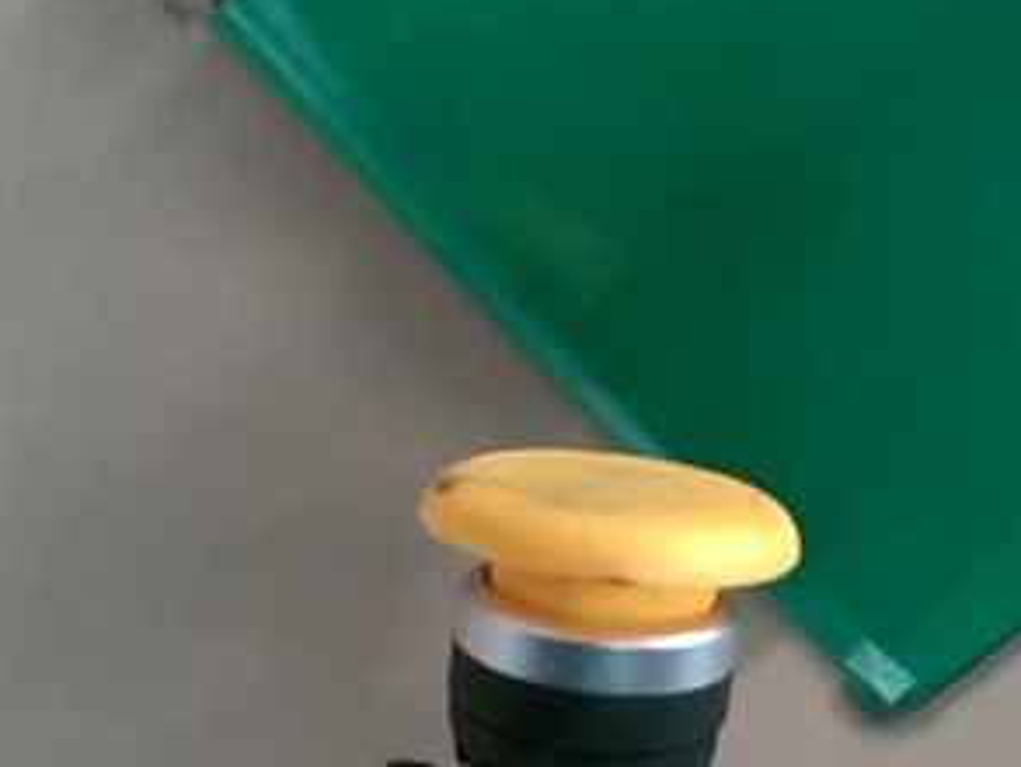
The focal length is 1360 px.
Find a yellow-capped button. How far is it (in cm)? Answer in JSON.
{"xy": [594, 542], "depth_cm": 12.4}
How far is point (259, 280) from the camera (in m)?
0.244
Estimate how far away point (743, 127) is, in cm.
18.0
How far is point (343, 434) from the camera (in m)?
0.258
